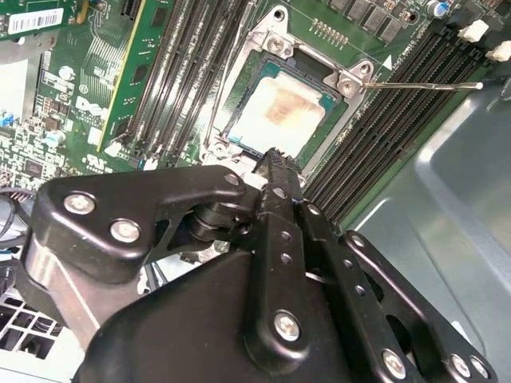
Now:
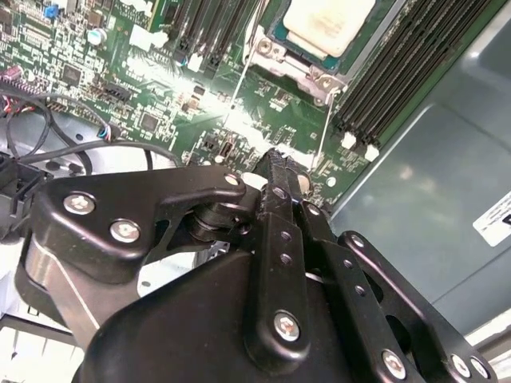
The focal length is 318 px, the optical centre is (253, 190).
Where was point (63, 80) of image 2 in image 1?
[26, 173]
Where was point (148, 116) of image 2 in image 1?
hidden
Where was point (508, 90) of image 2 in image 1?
[450, 210]
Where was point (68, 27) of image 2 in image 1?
[27, 129]
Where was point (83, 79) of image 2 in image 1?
[45, 172]
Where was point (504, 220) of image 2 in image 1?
hidden
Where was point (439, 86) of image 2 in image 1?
[396, 180]
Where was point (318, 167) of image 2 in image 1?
hidden
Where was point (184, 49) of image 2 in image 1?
[139, 155]
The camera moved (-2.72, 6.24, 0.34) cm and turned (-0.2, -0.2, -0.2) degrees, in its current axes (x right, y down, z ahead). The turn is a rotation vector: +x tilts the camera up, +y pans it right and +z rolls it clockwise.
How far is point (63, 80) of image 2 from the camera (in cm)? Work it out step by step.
Match in image 1: (26, 173)
Lens distortion: small
With the camera's turn undone = (26, 173) rotated by (0.2, 0.2, 0.2) degrees = (28, 171)
Parallax in y = 171 - 80 = 91 px
Pixels from centre = 171 - 190 = -19 px
Depth = (focal length * move down - pixels from centre * move ahead) / parallax = (318 * 6.24 - (-19) * 0.34) / 91 = (1984.32 - (-6.46)) / 91 = 1990.78 / 91 = 21.9 cm
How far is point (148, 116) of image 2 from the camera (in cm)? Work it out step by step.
Match in image 1: hidden, so can't triangulate
Depth ≈ 23.0 cm
